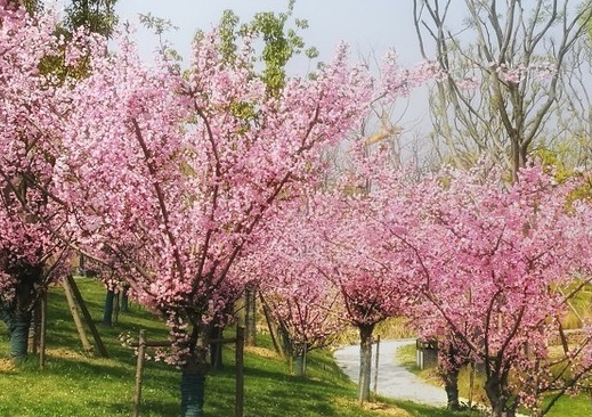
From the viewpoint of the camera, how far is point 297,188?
40.9ft

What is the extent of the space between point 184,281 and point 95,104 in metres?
2.93

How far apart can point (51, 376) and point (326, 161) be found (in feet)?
23.7

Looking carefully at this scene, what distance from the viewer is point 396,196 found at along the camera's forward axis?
64.0 feet

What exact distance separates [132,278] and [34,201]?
5.41 meters

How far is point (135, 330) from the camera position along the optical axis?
88.3ft

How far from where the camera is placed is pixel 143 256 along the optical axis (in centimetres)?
1399

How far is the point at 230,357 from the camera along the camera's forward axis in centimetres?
2820

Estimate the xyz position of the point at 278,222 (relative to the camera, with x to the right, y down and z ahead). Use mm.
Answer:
(-239, 204, 13096)

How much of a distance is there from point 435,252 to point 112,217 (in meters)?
6.18

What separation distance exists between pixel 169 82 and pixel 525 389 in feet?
26.5

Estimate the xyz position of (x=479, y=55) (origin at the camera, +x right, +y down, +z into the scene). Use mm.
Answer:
(5966, -4978, 27632)

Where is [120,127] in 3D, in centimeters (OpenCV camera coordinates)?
(-240, -114, 1220)

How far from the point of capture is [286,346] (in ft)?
96.8

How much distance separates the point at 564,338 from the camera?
1609cm

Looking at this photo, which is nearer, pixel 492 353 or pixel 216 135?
pixel 216 135

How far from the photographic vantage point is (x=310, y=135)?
39.5 feet

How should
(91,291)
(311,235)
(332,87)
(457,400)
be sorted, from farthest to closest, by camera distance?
(91,291) > (457,400) > (311,235) > (332,87)

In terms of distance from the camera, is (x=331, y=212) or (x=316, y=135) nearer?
(x=316, y=135)

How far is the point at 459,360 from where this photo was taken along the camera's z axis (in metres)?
22.3

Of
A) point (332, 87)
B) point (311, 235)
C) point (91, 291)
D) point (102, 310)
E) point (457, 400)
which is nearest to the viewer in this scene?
point (332, 87)

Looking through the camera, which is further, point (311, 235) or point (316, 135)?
point (311, 235)

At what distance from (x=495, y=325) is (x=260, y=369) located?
33.9 feet
